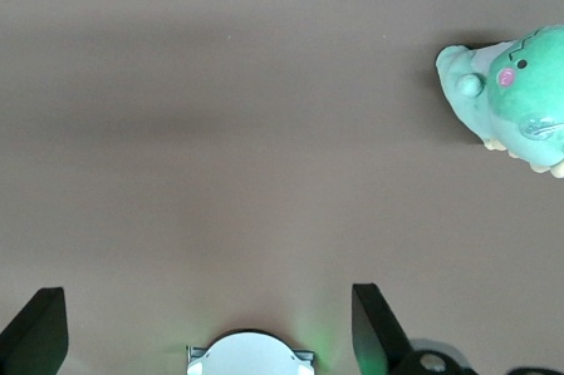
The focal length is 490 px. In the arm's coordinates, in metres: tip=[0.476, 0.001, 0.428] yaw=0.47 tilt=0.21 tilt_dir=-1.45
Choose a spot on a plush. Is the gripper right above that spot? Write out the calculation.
Plush: pixel (542, 95)
Where the gripper would land: (255, 54)
Offset right in the image ≈ 0.245 m
Offset up in the image ≈ -0.003 m
Image right, in the arm's axes = (cos(yaw), sin(yaw)) = (cos(0.47), sin(0.47)) = (0.892, 0.453)
Image up, in the arm's axes = (-sin(yaw), cos(yaw)) = (-0.453, 0.892)
Move = offset right × image right + offset up × image up = 0.245 × (0.892, 0.453) + (-0.003) × (-0.453, 0.892) = (0.220, 0.108) m
Goal = tip + move = (0.476, 0.001) + (0.220, 0.108) = (0.696, 0.109) m
Distance to move = √(0.220² + 0.108²) = 0.245 m
Lined up (within 0.02 m)? 0.245 ≥ 0.02, so no
